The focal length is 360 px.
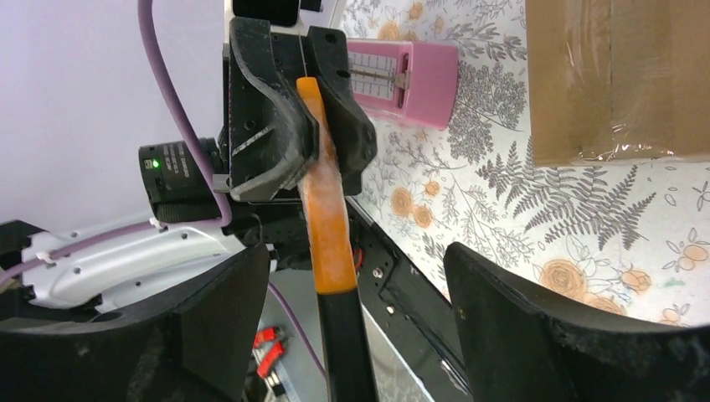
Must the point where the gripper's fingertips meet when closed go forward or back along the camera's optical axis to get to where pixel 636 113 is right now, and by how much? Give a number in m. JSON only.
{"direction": "forward", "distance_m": 0.035}

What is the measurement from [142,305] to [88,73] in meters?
0.586

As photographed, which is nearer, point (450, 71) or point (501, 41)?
point (501, 41)

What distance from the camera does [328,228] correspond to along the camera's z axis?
5.32 inches

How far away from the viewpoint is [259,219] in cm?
33.3

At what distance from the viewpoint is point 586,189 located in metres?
0.314

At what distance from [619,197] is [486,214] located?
125 millimetres

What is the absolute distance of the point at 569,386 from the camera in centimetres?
6.1

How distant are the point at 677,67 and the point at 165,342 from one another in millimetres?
236

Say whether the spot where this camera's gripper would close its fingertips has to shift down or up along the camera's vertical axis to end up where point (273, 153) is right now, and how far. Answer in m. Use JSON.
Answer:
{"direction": "up", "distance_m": 0.040}

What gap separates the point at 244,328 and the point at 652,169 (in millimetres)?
316

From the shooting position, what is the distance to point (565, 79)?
0.211 metres

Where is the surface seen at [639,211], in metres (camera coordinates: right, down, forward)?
(0.224, 0.005, 0.285)

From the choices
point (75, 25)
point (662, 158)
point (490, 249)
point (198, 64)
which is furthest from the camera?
point (198, 64)

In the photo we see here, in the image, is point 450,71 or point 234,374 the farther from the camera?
point 450,71

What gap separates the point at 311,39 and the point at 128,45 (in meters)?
0.462

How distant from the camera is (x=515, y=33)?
1.157 feet

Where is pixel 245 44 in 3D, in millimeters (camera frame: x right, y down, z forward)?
(-58, -83, 187)

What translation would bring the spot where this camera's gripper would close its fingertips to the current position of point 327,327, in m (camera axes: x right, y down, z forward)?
(-0.009, 0.023, -0.029)

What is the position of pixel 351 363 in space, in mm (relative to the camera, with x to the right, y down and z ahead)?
(-2, 50, 114)

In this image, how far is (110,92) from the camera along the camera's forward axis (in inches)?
21.35

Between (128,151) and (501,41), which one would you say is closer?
(501,41)

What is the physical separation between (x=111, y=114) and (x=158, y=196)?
407mm

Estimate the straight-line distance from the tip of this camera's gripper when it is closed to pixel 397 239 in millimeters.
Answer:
357

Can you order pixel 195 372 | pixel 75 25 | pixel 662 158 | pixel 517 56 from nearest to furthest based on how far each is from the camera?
pixel 195 372 → pixel 662 158 → pixel 517 56 → pixel 75 25

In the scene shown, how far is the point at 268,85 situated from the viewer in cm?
15.7

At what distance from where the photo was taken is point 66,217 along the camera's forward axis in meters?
0.618
